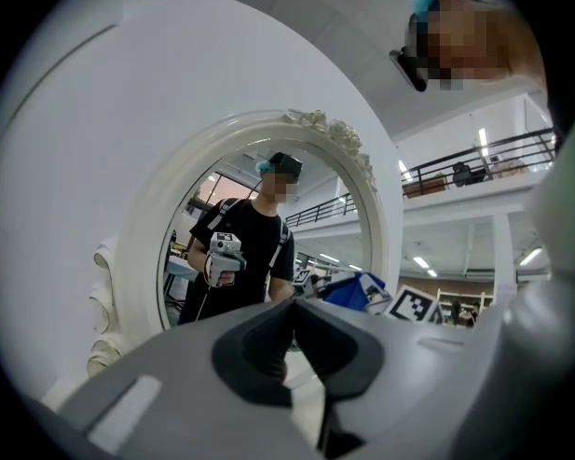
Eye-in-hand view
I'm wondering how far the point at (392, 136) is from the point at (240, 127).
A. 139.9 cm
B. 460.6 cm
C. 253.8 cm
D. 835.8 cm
B
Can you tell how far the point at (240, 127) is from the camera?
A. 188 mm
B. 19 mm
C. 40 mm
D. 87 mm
A
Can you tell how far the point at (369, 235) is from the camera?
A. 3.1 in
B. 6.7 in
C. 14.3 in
C
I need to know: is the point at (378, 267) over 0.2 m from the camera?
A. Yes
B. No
A
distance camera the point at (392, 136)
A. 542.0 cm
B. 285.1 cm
B
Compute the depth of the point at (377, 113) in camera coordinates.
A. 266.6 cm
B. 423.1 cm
A
